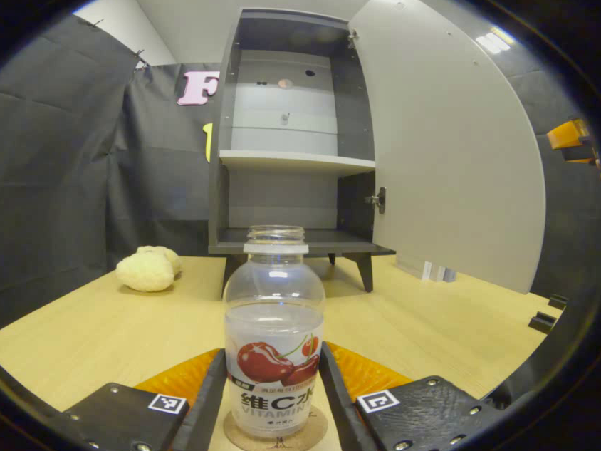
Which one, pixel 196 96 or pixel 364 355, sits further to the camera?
pixel 196 96

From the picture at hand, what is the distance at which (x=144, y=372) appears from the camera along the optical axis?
16.9 cm

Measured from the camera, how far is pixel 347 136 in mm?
631

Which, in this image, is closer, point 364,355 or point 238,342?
point 238,342

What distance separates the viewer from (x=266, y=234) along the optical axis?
12.5 centimetres

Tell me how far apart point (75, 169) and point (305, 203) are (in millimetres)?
928

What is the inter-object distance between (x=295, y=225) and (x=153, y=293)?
45.3 cm

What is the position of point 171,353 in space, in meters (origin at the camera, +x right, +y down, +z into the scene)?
(-0.168, 0.200, 0.227)

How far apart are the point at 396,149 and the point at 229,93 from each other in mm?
412

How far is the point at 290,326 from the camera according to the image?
10.4 cm

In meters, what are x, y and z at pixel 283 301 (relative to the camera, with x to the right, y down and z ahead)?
(-0.008, 0.044, 0.111)

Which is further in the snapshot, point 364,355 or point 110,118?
point 110,118

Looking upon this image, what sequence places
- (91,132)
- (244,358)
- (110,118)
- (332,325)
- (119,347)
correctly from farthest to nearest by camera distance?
(110,118)
(91,132)
(332,325)
(119,347)
(244,358)

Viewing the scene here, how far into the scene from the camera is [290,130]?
67.0 cm

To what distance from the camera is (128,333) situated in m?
0.241

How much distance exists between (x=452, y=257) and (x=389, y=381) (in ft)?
0.806

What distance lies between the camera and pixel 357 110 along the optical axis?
545 mm

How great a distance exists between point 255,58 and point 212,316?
0.934m

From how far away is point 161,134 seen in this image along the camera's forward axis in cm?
86.7

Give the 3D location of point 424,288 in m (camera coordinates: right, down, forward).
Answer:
(0.338, 0.185, 0.522)

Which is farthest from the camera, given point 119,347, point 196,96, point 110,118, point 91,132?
point 196,96

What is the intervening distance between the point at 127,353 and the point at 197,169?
0.869m

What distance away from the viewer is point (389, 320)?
0.365 m
